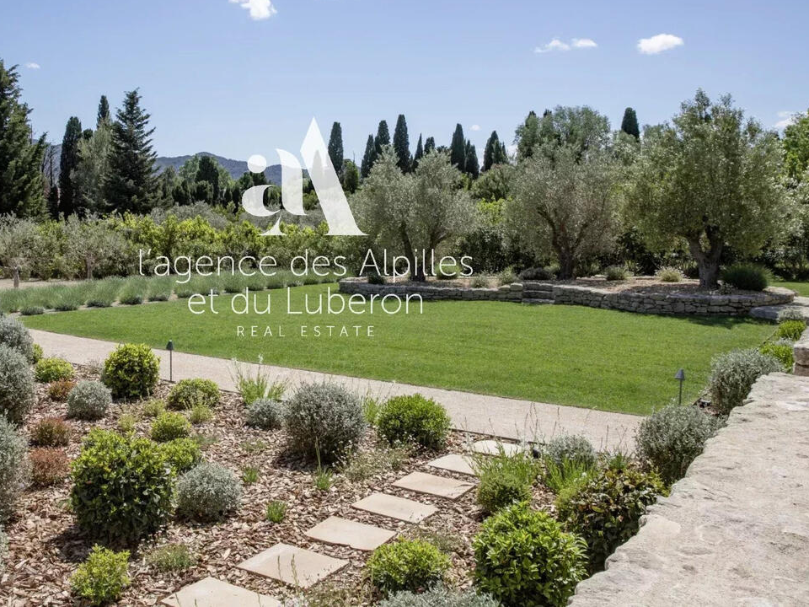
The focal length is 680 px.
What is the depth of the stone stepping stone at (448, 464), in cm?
519.5
